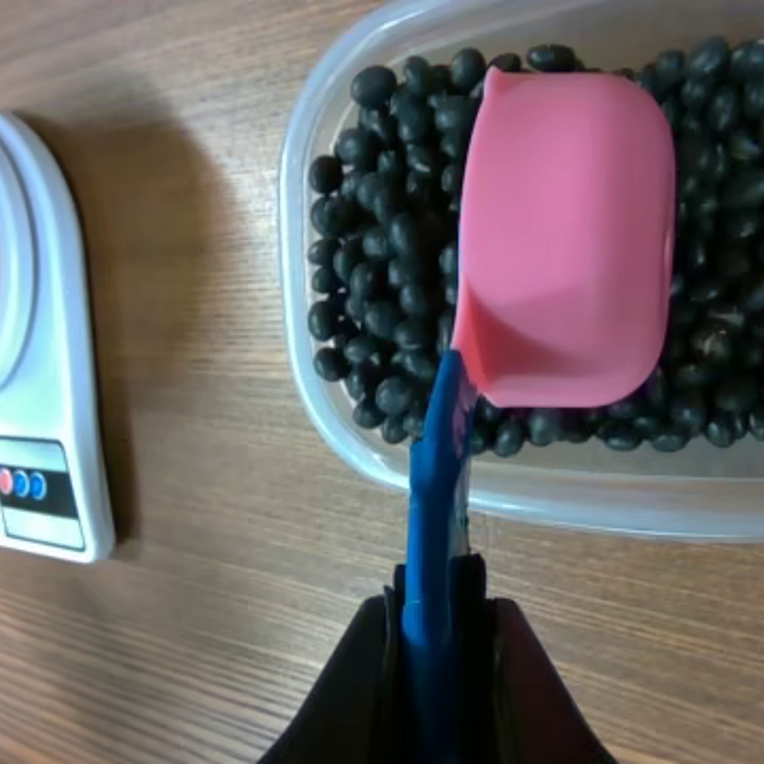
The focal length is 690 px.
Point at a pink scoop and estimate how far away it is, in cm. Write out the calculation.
Pixel: (567, 189)
Opposite edges: (556, 405), (575, 74)
Apparent size = √((575 − 556)² + (405 − 74)²) = 332 px
Physical size ≈ 6.4 cm
Depth = focal length × physical size / apparent size = 690 × 6.4 / 332 = 13.3 cm
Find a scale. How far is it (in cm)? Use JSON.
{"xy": [1, 438], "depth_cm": 33.4}
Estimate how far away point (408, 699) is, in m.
0.07
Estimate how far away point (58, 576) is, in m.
0.36
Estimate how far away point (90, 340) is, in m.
0.32
